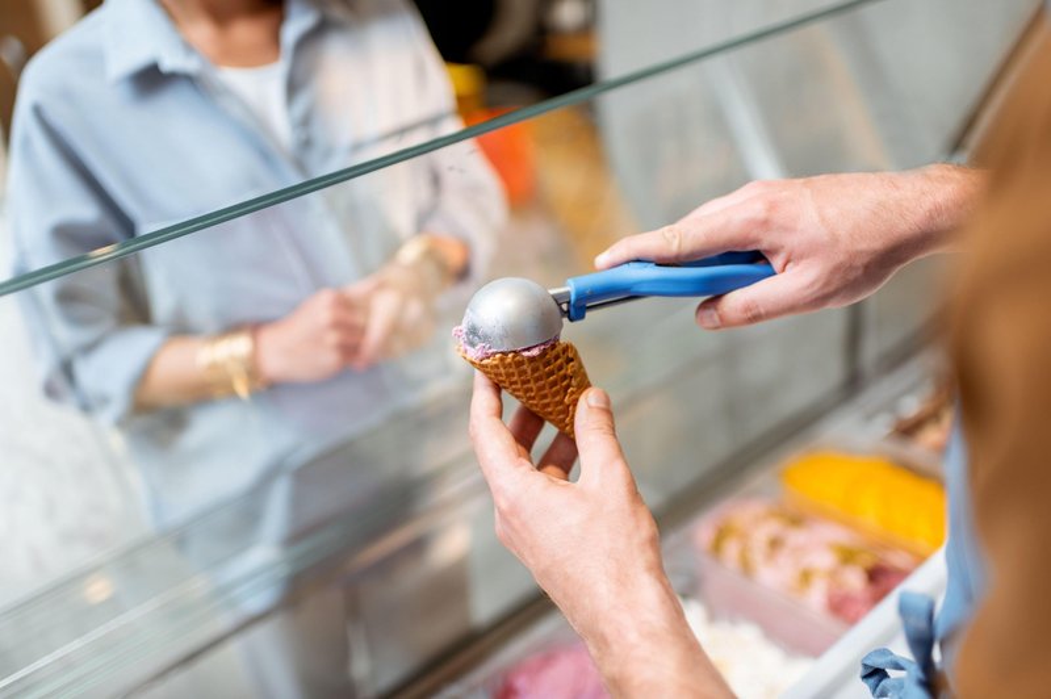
depth at the scoop of ice cream seen at (489, 351) (cm): 83.7
range the waffle cone seen at (541, 381) to the metal ice cream scoop seen at (590, 292) (cm): 6.1
sensor-to-pink dessert in tray seen at (804, 557) distance (cm): 126.3
est. length of the scoop of ice cream seen at (489, 351) (cm): 5.6
the metal ice cream scoop seen at (590, 292) depth (cm): 85.4
